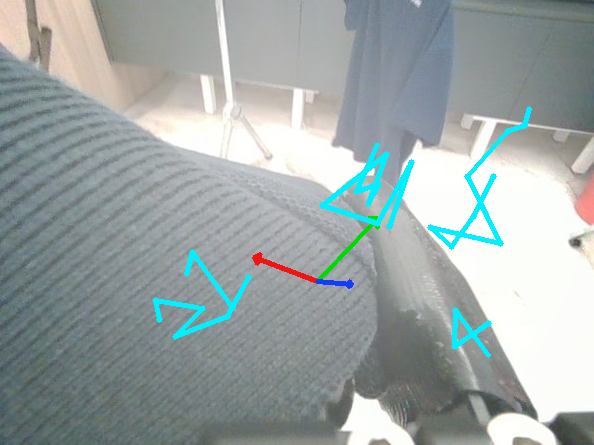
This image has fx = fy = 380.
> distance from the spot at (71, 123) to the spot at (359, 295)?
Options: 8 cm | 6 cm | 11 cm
6 cm
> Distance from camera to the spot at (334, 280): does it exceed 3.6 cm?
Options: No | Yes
Yes
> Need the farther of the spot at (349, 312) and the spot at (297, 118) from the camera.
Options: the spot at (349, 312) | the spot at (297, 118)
the spot at (297, 118)
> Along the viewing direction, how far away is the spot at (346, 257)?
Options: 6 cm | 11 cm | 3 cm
6 cm
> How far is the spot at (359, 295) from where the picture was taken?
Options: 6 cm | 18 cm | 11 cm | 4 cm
6 cm
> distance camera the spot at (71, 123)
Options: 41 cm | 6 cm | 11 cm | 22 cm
6 cm
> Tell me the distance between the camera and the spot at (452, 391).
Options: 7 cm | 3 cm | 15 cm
7 cm
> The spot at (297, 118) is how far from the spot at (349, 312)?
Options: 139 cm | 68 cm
139 cm
